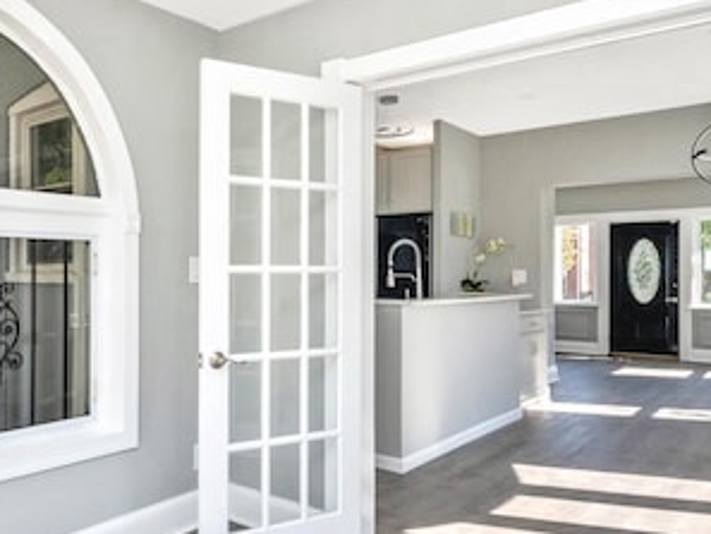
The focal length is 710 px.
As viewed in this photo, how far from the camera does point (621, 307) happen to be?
11.6 m

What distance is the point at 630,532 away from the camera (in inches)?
153

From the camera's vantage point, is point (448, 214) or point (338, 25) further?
point (448, 214)

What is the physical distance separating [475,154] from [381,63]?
5.39 meters

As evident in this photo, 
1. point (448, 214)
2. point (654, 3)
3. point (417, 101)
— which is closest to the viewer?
point (654, 3)

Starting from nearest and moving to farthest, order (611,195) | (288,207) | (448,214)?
(288,207) < (448,214) < (611,195)

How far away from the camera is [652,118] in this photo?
8.31 metres

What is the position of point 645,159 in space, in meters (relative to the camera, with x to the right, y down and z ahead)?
(2.95, -1.13, 8.31)

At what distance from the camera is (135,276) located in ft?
10.3

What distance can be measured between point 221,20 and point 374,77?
0.93 meters

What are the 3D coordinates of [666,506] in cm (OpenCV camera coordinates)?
(166, 133, 435)

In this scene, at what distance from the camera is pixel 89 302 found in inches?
123

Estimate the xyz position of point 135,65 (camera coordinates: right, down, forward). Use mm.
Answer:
(-1042, -945, 3219)

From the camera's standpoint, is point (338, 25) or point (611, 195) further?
point (611, 195)

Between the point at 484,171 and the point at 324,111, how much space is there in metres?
5.67

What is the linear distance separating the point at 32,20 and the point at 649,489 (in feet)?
14.0

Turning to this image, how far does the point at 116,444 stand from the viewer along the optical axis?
3.05 meters

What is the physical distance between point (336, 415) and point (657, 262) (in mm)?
9281

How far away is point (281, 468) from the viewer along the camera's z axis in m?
3.19

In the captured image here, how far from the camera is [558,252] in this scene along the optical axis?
12087 millimetres

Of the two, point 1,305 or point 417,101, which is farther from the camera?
point 417,101

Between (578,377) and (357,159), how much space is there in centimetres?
692

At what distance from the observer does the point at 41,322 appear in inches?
115
